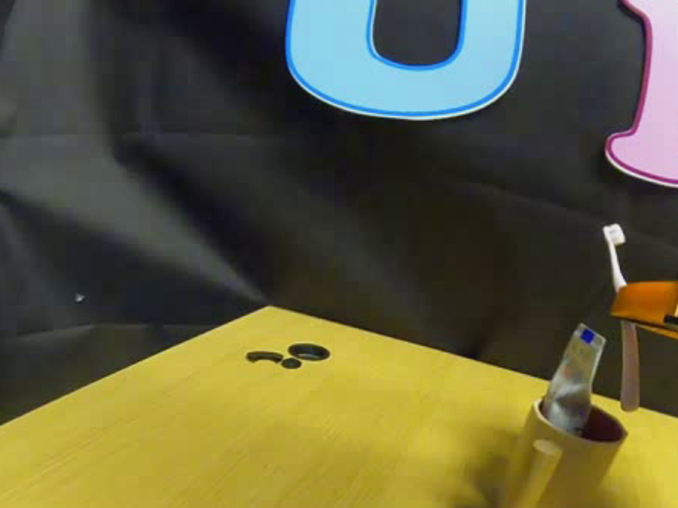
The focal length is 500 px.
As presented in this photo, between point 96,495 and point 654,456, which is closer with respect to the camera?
point 96,495

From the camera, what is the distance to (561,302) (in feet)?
1.845

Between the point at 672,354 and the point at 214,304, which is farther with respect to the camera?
the point at 214,304

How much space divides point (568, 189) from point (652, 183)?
103mm

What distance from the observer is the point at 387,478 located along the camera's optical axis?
1.094 feet

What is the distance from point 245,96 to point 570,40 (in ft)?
1.359

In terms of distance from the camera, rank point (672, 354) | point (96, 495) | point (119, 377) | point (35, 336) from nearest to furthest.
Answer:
point (96, 495), point (119, 377), point (672, 354), point (35, 336)

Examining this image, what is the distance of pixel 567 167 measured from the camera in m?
0.514

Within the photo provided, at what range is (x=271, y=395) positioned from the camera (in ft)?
1.469

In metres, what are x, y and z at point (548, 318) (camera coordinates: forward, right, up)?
(0.574, 0.265, -0.080)

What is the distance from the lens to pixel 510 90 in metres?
0.515

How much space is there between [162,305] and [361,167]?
1.233 feet

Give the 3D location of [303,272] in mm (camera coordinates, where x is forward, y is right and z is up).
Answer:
(686, -50, -28)

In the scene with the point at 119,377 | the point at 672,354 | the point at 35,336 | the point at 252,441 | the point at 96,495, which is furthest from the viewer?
the point at 35,336

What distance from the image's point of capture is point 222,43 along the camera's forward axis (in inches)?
24.32

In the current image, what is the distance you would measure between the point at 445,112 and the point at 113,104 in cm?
46.6

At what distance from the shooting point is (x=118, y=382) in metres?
0.430

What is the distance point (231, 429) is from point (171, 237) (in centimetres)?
40.6

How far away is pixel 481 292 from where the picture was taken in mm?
604

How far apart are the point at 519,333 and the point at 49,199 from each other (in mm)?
681

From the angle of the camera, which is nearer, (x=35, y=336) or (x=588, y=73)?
(x=588, y=73)

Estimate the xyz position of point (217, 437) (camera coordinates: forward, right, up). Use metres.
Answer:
(0.361, -0.100, -0.165)

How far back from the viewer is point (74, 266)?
2.144 ft
